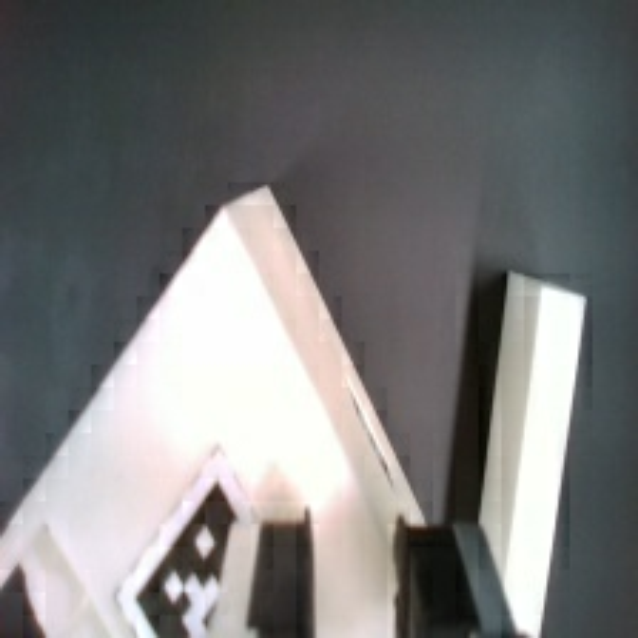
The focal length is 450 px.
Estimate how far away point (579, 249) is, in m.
0.224
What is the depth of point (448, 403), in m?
0.226
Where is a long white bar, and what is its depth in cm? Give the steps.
Location: (542, 331)
Opposite edges: (489, 451), (563, 460)
Apparent span = √((563 − 489)² + (460 − 451)²) = 75 px
Real span ≈ 3.3 cm
Depth = focal length × real span / apparent span = 450 × 3.3 / 75 = 19.8 cm
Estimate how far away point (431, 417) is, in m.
0.226
